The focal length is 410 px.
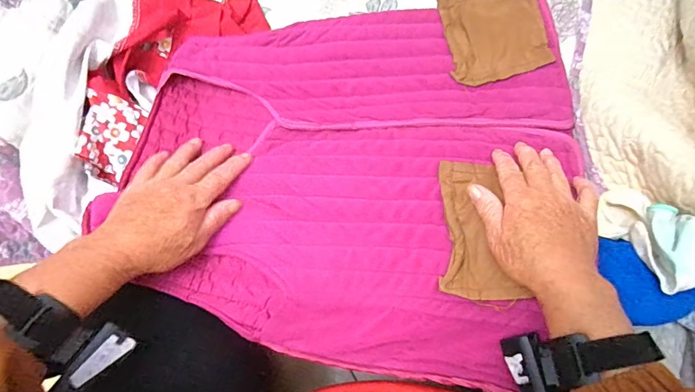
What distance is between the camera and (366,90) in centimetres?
48.6

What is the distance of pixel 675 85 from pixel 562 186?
210 millimetres

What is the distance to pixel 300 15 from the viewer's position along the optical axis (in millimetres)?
577

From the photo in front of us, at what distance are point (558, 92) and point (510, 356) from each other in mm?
302

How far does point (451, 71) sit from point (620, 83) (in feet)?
0.62

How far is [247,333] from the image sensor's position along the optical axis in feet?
1.30

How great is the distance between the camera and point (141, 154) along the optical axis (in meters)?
0.47

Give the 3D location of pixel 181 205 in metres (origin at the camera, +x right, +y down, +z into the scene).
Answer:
(-0.158, 0.009, 0.404)

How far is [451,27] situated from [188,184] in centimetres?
35.5

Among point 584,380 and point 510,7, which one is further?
point 510,7

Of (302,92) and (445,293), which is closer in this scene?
(445,293)

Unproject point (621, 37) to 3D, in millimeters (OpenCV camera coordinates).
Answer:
(338, -195, 491)

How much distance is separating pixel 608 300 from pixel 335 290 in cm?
23.5

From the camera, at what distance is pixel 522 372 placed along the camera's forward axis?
13.30 inches

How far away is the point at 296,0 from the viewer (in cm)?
58.7

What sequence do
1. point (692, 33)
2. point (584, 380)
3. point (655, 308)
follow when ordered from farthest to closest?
point (692, 33), point (655, 308), point (584, 380)

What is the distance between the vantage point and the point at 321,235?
42.5 centimetres

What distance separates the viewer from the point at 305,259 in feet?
1.37

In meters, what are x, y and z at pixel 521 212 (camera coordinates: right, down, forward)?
(0.156, 0.015, 0.362)

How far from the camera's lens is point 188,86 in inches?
20.64

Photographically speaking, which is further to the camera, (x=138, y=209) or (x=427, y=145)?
(x=427, y=145)

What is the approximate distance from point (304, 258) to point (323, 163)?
4.27 inches

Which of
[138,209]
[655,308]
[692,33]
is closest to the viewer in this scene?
[655,308]
